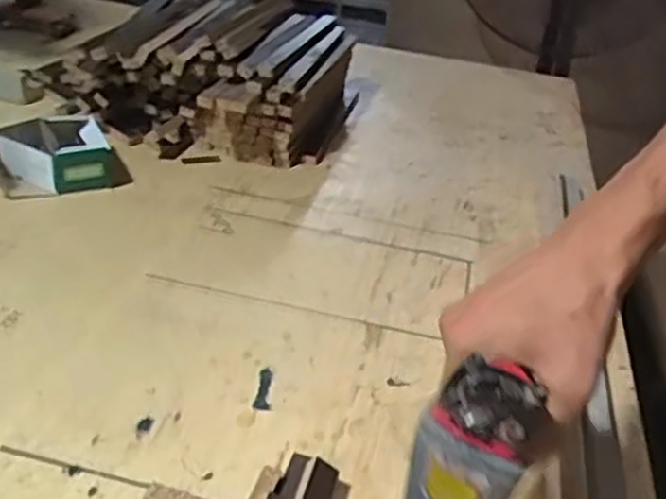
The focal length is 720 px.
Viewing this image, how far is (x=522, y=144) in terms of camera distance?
1.132 meters

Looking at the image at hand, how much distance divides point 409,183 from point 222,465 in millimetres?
530

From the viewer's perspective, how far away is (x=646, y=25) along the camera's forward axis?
6.356 feet

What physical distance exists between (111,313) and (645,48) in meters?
1.810

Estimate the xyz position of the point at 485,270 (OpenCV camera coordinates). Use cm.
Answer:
(16.5, 2.3, 78.1)

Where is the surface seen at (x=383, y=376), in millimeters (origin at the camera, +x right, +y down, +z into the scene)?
(43, 107, 610)

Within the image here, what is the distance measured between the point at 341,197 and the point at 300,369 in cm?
34.0

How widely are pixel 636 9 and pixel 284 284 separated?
160.6 cm

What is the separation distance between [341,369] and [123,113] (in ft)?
1.782

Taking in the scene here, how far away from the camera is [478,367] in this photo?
33.3cm

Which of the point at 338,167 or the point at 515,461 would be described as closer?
the point at 515,461

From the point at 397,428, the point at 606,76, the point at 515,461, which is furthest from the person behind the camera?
the point at 606,76

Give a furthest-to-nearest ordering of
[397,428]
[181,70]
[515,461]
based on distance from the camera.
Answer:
[181,70]
[397,428]
[515,461]

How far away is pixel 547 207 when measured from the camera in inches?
36.28

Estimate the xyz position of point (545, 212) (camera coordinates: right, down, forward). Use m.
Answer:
(0.267, -0.047, 0.911)

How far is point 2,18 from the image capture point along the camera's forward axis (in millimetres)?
1285

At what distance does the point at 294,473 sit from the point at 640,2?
1827mm

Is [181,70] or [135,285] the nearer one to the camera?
[135,285]

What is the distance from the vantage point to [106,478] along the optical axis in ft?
1.596

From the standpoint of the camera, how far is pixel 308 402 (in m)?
0.572

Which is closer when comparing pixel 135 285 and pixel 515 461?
pixel 515 461

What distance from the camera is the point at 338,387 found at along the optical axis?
1.937ft

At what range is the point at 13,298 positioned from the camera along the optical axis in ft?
2.087
